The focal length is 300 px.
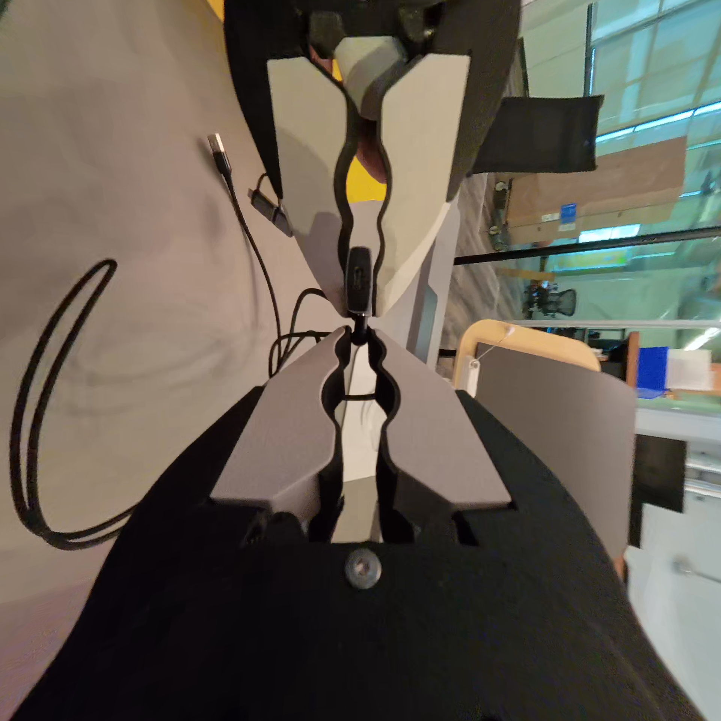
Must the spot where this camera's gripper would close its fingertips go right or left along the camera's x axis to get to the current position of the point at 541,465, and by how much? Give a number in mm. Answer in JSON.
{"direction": "right", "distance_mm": 43}

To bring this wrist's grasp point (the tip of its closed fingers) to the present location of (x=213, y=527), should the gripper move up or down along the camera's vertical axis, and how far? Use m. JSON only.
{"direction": "down", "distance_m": 0.047}

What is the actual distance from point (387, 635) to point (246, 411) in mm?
61

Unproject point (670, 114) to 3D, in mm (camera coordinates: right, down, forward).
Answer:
(4388, -3484, 4287)

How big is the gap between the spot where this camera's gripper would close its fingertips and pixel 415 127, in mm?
83

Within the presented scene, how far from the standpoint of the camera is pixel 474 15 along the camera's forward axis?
9.0cm

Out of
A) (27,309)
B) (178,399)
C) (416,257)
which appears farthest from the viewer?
(178,399)

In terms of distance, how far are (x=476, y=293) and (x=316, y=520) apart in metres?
3.52

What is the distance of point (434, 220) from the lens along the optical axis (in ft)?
0.38

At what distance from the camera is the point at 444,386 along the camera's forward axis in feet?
0.32

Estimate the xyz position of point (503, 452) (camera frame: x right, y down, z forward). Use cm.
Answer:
(3.5, 2.3, 7.5)

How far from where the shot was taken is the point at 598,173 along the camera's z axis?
3.09 m

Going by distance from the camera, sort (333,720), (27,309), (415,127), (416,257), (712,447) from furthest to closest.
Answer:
(712,447) > (27,309) > (416,257) > (415,127) > (333,720)

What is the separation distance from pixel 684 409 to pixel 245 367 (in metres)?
4.31

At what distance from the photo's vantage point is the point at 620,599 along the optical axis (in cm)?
5.0

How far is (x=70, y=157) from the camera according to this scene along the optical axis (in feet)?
0.67

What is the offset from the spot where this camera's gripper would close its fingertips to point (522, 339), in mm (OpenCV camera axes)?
(240, -16, 296)

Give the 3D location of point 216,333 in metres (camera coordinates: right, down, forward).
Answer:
(-0.141, -0.027, 0.297)

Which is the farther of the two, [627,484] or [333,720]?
[627,484]

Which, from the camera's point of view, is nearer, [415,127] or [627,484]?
[415,127]

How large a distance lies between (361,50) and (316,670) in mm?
162

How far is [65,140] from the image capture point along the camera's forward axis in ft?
0.66

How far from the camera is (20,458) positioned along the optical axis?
0.20 meters

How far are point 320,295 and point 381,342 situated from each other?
0.30 metres

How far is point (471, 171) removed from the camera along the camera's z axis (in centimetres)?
107.4

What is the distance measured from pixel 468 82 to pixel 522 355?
40.6cm

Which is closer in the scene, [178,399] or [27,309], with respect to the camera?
[27,309]
